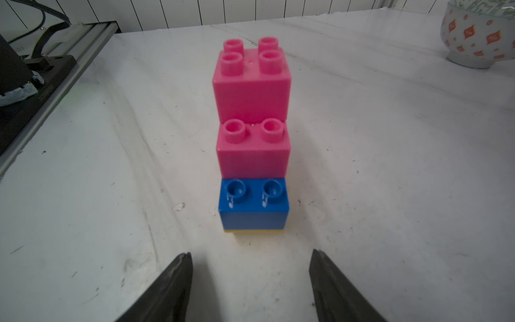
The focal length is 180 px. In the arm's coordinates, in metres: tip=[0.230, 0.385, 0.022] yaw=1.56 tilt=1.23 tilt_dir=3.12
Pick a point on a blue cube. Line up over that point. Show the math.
Blue cube: pixel (253, 206)
Spot straight below the gripper: (250, 266)
Gap right in the image: about -0.001 m
Gap up in the image: about 0.014 m
Image right, in the arm's axes = (cos(yaw), sin(yaw)) = (cos(1.56), sin(1.56)) = (0.011, 1.000)
Image up, in the arm's axes = (-sin(yaw), cos(yaw)) = (-1.000, 0.011)
Move = gap right * image right + gap up * image up = -0.001 * (0.011, 1.000) + 0.014 * (-1.000, 0.011) = (-0.014, -0.001) m
Target = tip + move = (0.230, 0.385) + (-0.014, -0.001) = (0.216, 0.384) m
Length of the move = sqrt((-0.014)^2 + (-0.001)^2) = 0.014 m
Lined up already (within 0.02 m)? 0.014 < 0.02, so yes
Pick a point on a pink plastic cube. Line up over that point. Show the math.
Pink plastic cube: pixel (253, 146)
Spot straight below the gripper: (250, 266)
Gap right in the image: about -0.002 m
Gap up in the image: about 0.027 m
Image right, in the arm's axes = (cos(yaw), sin(yaw)) = (cos(1.56), sin(1.56)) = (0.011, 1.000)
Image up, in the arm's axes = (-sin(yaw), cos(yaw)) = (-1.000, 0.011)
Move = gap right * image right + gap up * image up = -0.002 * (0.011, 1.000) + 0.027 * (-1.000, 0.011) = (-0.027, -0.002) m
Target = tip + move = (0.230, 0.385) + (-0.027, -0.002) = (0.203, 0.383) m
Length of the move = sqrt((-0.027)^2 + (-0.002)^2) = 0.027 m
Lined up already (within 0.02 m)? 0.027 >= 0.02, so no
